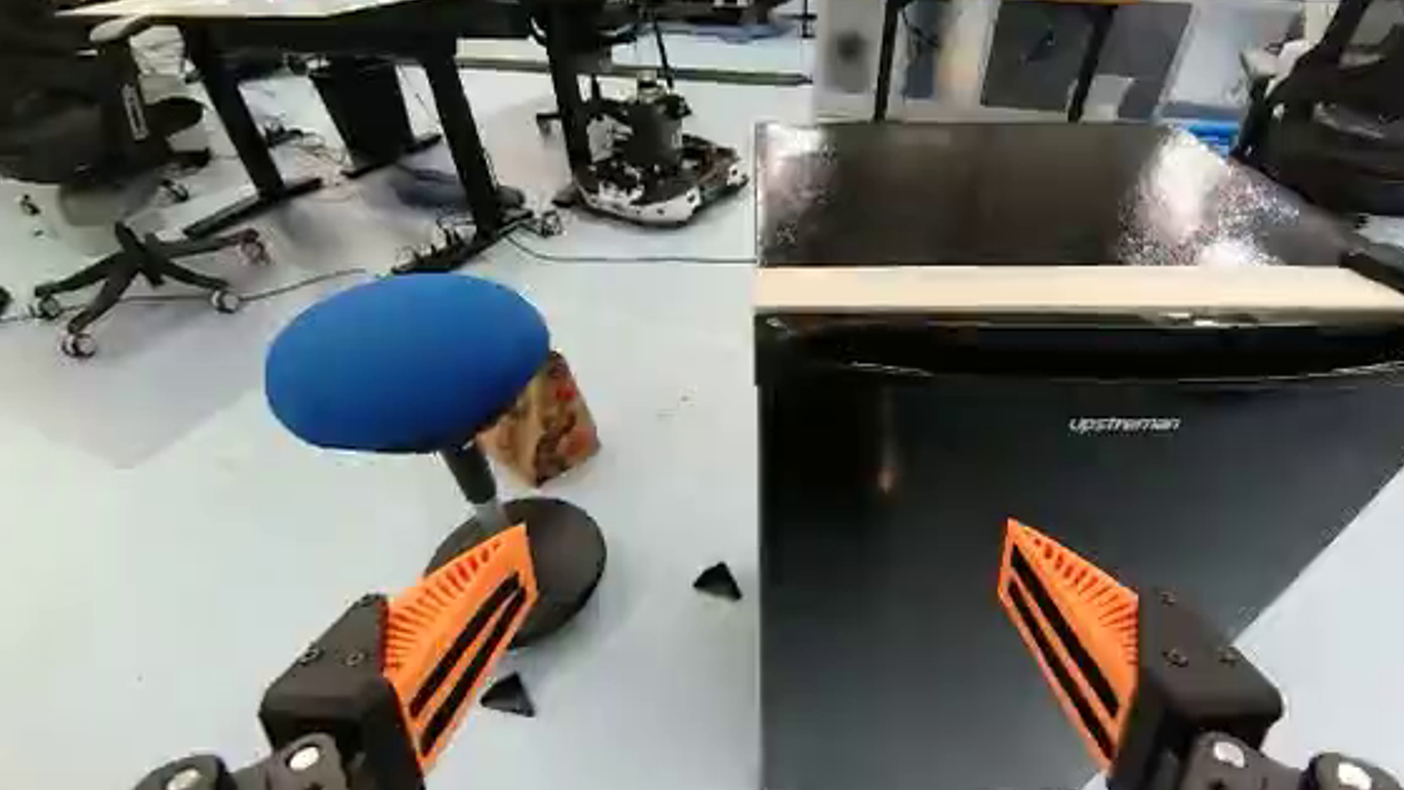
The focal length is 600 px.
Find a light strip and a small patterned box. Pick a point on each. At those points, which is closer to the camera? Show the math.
Light strip: pixel (1089, 287), depth: about 37.7 cm
Small patterned box: pixel (542, 427), depth: about 119.9 cm
Depths: 37.7 < 119.9
Closer to the camera: light strip
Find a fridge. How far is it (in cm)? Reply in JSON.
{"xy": [901, 588], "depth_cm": 49.0}
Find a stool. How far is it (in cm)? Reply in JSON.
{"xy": [404, 364], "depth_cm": 64.1}
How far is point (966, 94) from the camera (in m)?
2.98
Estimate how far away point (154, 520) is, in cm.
121.5
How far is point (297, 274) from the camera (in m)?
2.02
